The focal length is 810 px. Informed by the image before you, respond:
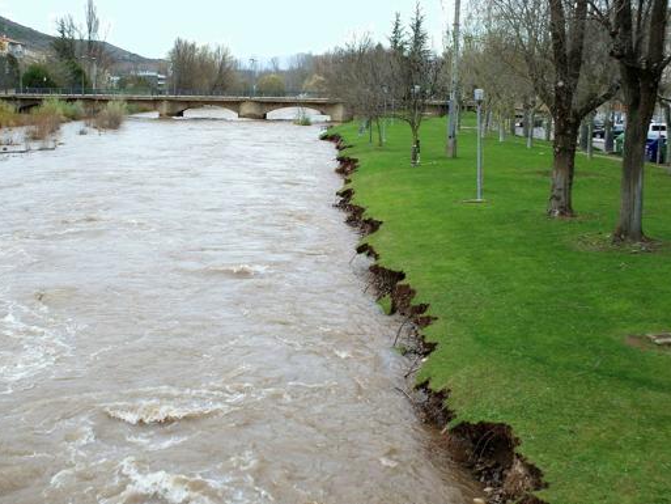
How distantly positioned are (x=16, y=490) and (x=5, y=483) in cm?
22

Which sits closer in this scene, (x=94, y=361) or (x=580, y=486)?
(x=580, y=486)

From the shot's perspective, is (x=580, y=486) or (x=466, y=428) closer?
(x=580, y=486)

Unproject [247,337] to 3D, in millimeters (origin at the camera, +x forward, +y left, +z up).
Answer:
(14128, 1527, -1482)

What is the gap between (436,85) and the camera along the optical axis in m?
46.9

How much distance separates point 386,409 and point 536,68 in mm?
12406

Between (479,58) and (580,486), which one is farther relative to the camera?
(479,58)

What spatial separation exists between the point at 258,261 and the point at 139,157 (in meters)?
31.6

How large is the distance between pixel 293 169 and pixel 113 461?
34.6m

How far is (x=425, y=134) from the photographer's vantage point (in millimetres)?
61645

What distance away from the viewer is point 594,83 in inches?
976

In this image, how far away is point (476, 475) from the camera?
30.1ft

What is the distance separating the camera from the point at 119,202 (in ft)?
99.2

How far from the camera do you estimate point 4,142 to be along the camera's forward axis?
58571mm

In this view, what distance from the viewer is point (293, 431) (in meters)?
10.4

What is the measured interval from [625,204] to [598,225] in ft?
9.78

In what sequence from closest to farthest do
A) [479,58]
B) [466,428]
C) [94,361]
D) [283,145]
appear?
[466,428], [94,361], [479,58], [283,145]

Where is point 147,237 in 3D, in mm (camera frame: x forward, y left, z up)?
(23196, 5388, 412)

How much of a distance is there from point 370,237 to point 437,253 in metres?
3.95

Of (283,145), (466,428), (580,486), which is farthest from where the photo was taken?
(283,145)

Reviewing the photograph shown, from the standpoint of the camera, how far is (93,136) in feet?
225

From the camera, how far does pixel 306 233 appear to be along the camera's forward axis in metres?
24.1

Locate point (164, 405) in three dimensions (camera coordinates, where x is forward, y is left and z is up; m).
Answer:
(11.07, 2.34, -2.09)
